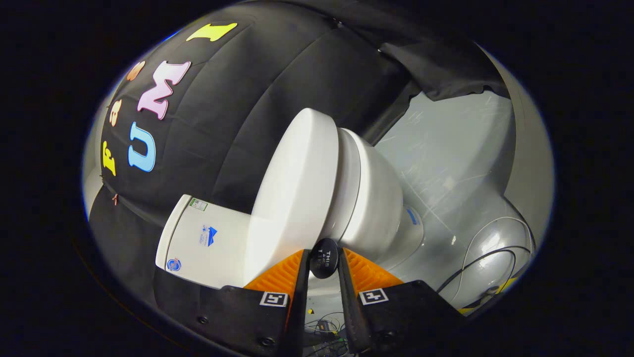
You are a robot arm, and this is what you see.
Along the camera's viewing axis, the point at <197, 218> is 0.400 m out.
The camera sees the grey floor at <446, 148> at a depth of 0.598 m.
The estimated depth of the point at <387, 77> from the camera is 0.716 m.
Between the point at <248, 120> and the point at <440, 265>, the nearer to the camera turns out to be the point at <440, 265>.
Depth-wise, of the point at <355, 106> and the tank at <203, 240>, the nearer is the tank at <203, 240>.
